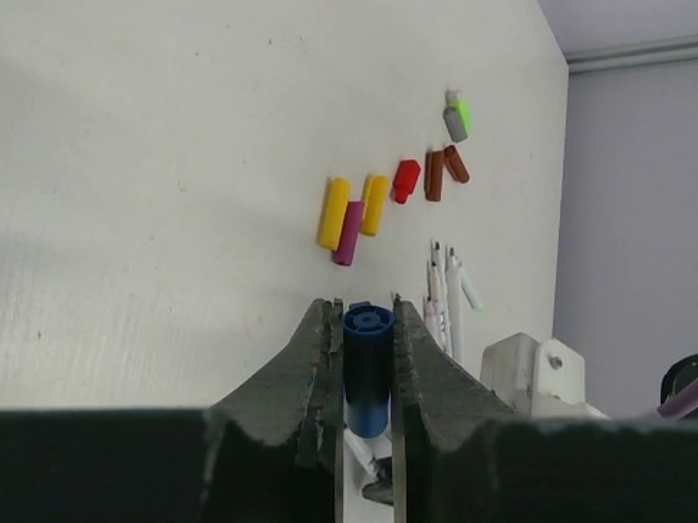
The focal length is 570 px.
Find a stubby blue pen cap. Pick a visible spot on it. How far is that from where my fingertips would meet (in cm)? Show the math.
Where the fingertips would meet: at (371, 311), depth ≈ 14.9 cm
Stubby blue pen cap: at (366, 374), depth ≈ 12.7 cm
Ahead = object depth − fingertip depth = 12.7 − 14.9 = -2.2 cm
Right of the fingertips ≈ -0.1 cm
Down from the fingertips ≈ 1.2 cm
Total distance = √(ahead² + right² + down²) = √((-2.2)² + (-0.1)² + 1.2²) = 2.5 cm
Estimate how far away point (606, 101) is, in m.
0.869
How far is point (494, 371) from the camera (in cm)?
26.1
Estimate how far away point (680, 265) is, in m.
0.775
